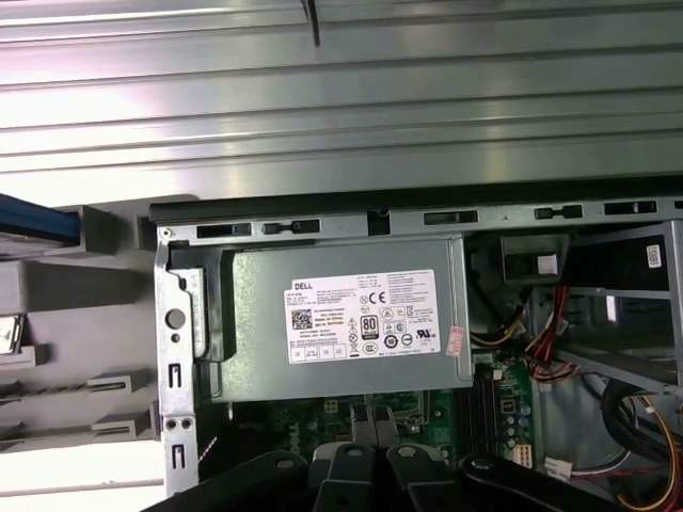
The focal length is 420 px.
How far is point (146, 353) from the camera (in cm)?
36.4
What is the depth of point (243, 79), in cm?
38.1
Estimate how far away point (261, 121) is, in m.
0.380
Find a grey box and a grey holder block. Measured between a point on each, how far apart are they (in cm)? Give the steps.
Grey box: pixel (259, 372), depth ≈ 21.4 cm
Grey holder block: pixel (34, 287), depth ≈ 23.5 cm
Difference in the image plane ≈ 13.8 cm
Depth difference = 23.5 − 21.4 = 2.1 cm
Total distance = √(difference in the image plane² + depth difference²) = √(13.8² + 2.1²) = 14.0 cm
